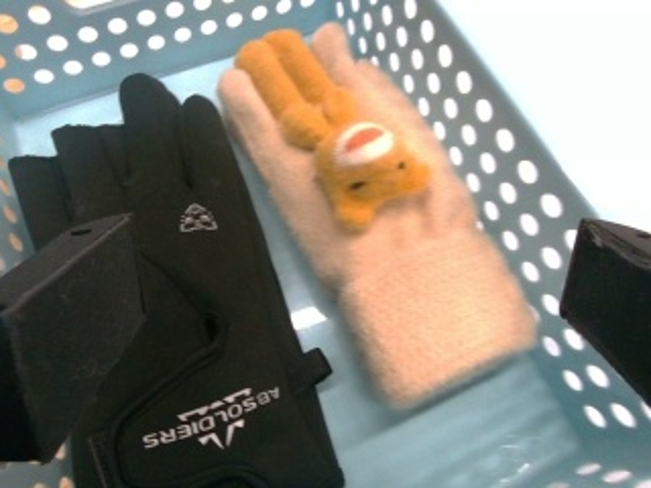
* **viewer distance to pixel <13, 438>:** 63 millimetres
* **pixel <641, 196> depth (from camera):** 243 millimetres
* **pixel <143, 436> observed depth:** 149 millimetres
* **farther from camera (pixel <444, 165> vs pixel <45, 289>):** Pixel <444, 165>
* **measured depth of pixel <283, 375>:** 174 millimetres
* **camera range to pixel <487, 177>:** 184 millimetres
